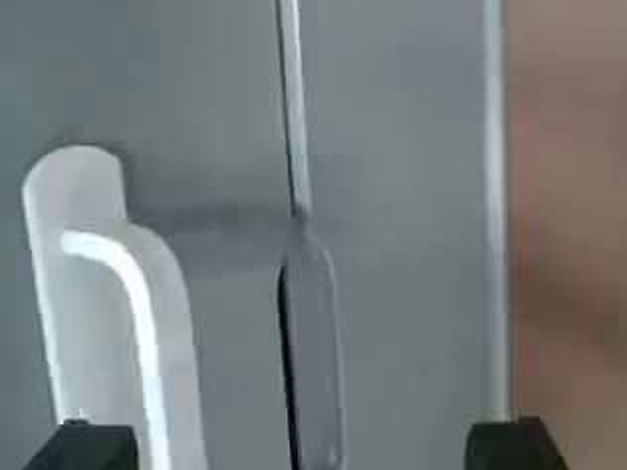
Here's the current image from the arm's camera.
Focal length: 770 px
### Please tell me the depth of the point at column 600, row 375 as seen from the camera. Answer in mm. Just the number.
397

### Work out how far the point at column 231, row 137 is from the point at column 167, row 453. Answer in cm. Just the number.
10.0

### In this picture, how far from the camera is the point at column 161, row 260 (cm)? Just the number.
19.8

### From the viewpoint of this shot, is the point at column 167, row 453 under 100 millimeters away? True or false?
false

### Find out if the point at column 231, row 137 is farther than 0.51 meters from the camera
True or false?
false

